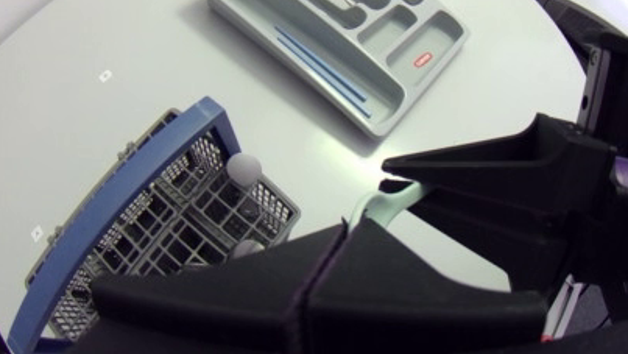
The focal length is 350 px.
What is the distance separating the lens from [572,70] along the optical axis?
0.571 metres

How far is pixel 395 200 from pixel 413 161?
21mm

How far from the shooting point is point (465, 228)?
0.442 ft

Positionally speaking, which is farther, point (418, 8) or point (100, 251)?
point (418, 8)

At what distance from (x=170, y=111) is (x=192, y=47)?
21.6 cm

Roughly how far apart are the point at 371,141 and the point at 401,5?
0.756 feet

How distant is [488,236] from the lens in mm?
130

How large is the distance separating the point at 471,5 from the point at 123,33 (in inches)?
24.92

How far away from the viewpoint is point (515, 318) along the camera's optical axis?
0.036 m

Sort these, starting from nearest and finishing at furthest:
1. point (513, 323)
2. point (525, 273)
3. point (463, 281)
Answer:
point (513, 323), point (525, 273), point (463, 281)

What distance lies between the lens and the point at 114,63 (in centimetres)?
43.5

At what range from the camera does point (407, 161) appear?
14.7 cm

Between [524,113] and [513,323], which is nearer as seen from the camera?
[513,323]

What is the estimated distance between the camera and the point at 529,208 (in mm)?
118

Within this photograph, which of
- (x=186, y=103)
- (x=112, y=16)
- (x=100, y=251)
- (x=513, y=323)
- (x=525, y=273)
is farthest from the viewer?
(x=112, y=16)

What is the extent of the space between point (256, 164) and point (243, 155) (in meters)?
0.013

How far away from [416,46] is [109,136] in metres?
0.468

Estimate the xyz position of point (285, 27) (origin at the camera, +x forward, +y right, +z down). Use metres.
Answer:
(0.492, -0.046, -0.220)

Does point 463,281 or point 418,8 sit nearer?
point 463,281

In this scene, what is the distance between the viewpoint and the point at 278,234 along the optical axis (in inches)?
10.57

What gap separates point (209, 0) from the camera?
0.471 m

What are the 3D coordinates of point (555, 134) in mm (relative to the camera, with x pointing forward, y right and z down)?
(120, 99, -15)

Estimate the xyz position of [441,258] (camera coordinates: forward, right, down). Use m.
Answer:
(0.400, 0.151, 0.101)
